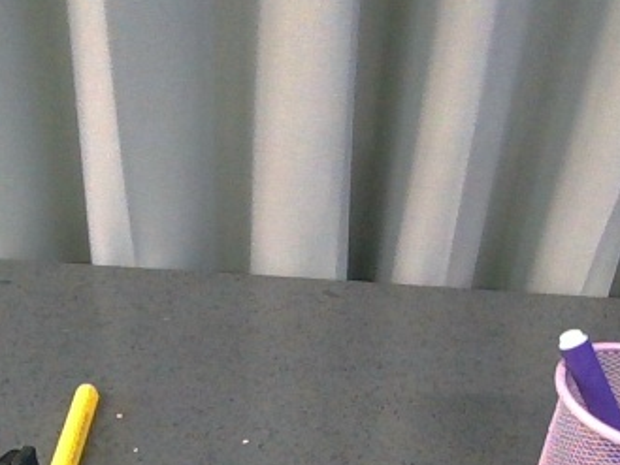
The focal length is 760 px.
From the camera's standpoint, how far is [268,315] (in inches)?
24.19

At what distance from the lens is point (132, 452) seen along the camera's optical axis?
0.450m

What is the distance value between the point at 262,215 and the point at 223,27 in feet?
0.517

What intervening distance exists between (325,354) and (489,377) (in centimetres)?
12.2

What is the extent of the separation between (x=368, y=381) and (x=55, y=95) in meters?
0.356

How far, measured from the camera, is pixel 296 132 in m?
0.612

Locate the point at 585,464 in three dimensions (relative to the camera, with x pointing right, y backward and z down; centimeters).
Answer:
(13.7, -37.0, 11.5)

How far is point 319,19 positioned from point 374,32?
0.183 ft

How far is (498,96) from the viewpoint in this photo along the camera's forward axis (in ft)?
2.000

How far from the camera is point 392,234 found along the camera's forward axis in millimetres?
677

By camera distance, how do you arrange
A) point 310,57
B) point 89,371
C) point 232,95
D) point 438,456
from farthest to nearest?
point 232,95
point 310,57
point 89,371
point 438,456

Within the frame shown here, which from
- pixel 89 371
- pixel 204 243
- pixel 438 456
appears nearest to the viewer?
pixel 438 456

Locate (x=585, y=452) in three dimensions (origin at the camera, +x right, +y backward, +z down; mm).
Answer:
(136, -369, 109)

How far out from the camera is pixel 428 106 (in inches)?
24.09

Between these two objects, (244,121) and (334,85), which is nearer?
(334,85)

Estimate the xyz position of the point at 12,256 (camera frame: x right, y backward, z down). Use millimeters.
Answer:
(-276, -684, 22)

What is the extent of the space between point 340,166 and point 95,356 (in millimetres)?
247

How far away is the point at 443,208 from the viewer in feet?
2.110

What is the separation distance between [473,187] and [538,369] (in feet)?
0.530

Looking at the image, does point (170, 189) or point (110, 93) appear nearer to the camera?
point (110, 93)

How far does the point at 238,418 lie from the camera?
48.9 cm

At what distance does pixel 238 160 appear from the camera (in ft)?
2.175

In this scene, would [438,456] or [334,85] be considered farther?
[334,85]
